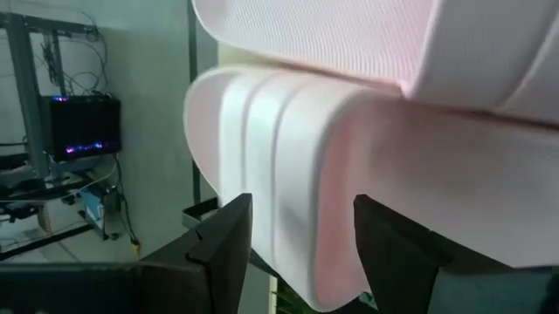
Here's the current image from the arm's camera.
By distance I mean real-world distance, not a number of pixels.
Measured point to point, the spot at (413, 288) and the spot at (164, 291) are 0.06 m apart.
The actual distance between the spot at (183, 65) and the spot at (174, 216) is close to 1.13 m.
The extra depth of the spot at (362, 214) over the spot at (164, 291) is 0.05 m.
Relative to the camera, the spot at (163, 44) sits at a depth of 1.86 m.
Along the camera's viewing axis, the spot at (183, 65) is 1.78 m out.
